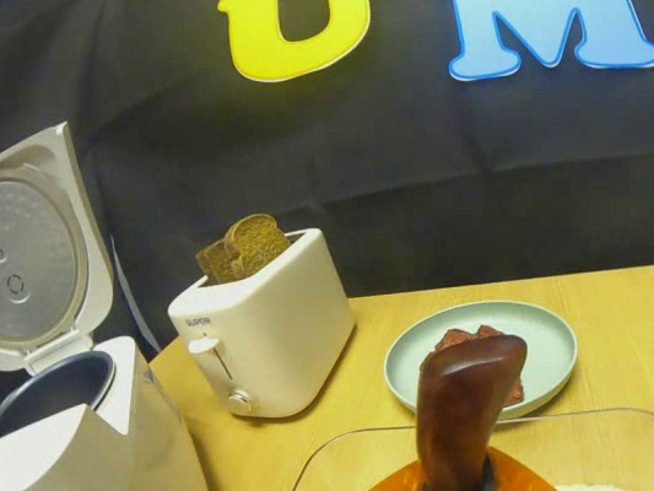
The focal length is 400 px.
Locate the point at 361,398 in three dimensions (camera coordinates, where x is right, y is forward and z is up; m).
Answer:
(0.030, 0.395, -0.184)

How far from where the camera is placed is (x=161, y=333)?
36.63 inches

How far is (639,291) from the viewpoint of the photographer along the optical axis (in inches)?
15.38

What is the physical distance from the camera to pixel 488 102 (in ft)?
1.733

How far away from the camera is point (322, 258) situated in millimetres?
475

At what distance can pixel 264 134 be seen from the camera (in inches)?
27.45

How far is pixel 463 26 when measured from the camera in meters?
0.509

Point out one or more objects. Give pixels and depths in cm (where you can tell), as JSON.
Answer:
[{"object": "tabletop", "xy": [638, 360], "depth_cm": 27.8}, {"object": "rice cooker", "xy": [77, 484]}, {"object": "wooden spoon", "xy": [465, 404], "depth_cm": 8.2}]

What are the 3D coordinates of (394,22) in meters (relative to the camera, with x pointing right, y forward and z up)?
(0.073, 0.552, 0.419)

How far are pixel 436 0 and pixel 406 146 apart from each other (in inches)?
11.61

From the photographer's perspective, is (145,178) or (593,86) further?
(145,178)

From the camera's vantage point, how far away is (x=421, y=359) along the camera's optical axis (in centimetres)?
41.7

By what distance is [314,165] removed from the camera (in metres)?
0.676

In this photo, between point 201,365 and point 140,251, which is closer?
point 201,365

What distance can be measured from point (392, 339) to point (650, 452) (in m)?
0.353

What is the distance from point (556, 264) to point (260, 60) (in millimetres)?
667

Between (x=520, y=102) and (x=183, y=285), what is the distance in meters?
0.789

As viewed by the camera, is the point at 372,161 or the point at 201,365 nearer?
the point at 201,365
